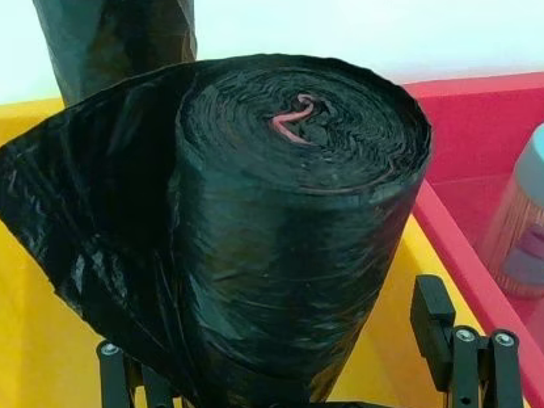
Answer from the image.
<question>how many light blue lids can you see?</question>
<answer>one</answer>
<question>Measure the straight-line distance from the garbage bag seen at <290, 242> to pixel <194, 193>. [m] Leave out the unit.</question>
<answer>0.018</answer>
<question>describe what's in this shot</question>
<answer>A roll of black plastic bags with a loose flap sits between the gripper's fingers over a yellow bin, with another dark roll behind it and a red bin holding a blue-lidded container to the right.</answer>
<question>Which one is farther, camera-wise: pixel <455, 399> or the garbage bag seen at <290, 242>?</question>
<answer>pixel <455, 399></answer>
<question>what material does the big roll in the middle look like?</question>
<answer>thin black plastic</answer>
